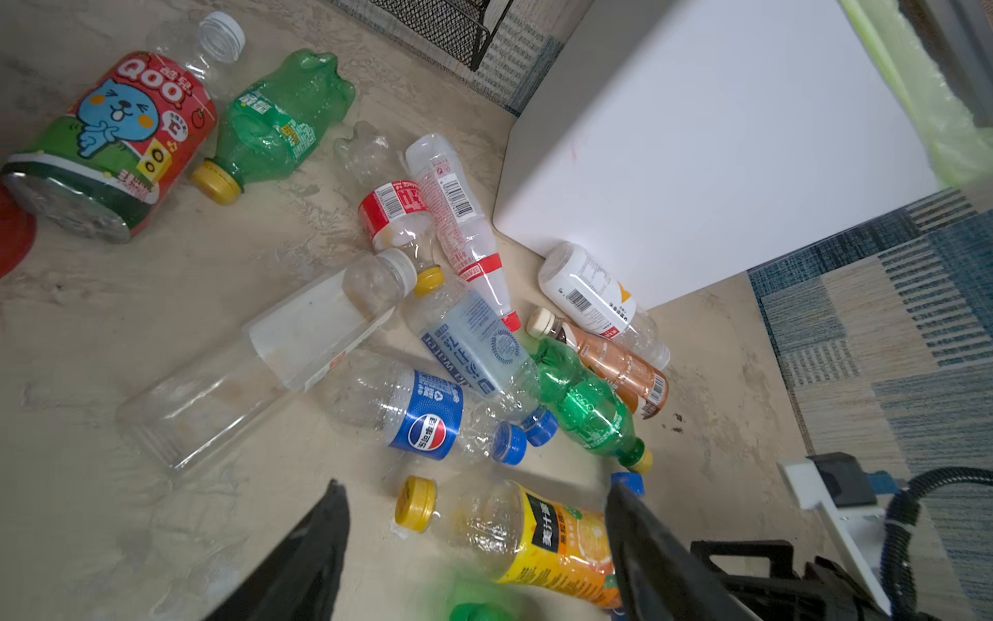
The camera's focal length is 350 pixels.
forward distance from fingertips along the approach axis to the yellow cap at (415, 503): 87 millimetres
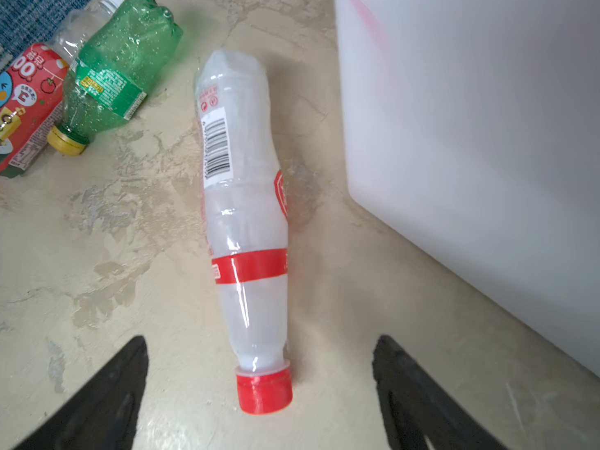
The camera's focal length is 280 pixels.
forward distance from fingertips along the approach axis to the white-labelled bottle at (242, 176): 88 millimetres
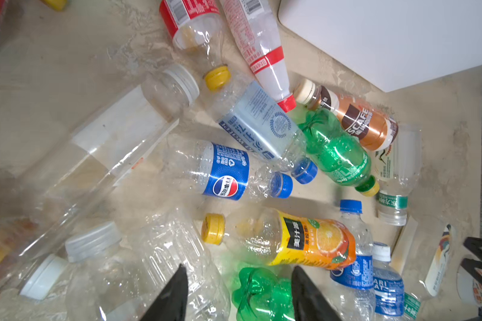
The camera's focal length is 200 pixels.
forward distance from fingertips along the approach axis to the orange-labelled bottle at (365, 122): 219 millimetres
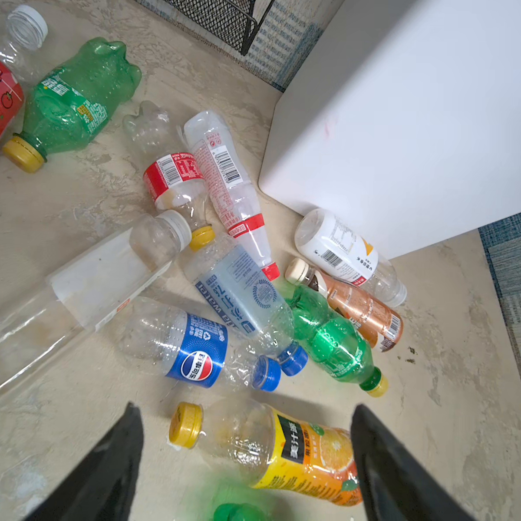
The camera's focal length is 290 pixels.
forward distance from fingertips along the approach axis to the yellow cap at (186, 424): 89 millimetres
